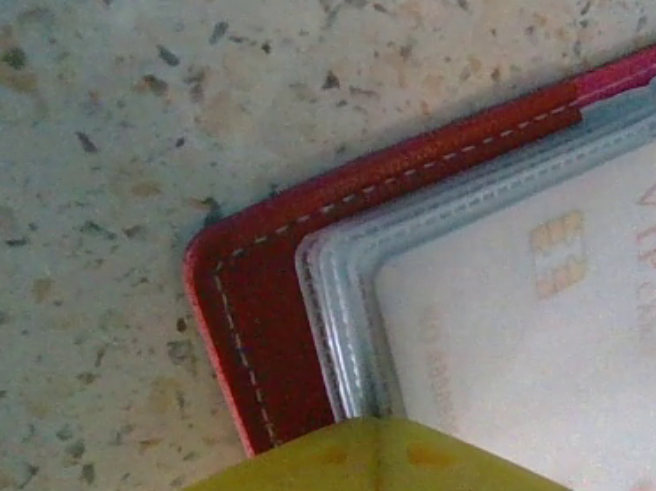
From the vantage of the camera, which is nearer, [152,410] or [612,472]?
[152,410]

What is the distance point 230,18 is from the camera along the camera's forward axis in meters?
0.071

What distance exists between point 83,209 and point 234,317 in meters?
0.021

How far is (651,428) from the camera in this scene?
122 millimetres

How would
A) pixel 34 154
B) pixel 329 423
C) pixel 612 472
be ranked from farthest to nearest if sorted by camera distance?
pixel 612 472, pixel 329 423, pixel 34 154

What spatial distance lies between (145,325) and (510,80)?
0.056m

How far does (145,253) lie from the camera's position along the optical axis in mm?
77

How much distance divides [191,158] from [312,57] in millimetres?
17

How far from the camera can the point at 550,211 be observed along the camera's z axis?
8.9 cm

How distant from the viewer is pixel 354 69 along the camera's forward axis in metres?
0.079

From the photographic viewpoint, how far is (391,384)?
3.50 inches

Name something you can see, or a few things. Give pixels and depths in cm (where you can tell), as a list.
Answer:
- credit card (510, 329): 9.4 cm
- clear pocket (333, 311)

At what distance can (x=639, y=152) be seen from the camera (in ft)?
0.305

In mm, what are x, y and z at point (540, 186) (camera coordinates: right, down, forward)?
(28, -8, 88)

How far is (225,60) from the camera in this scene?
7.2cm

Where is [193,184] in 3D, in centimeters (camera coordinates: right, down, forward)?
(-1.5, -0.7, 7.6)

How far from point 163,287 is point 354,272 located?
0.022 meters

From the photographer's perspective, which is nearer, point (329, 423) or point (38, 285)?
point (38, 285)
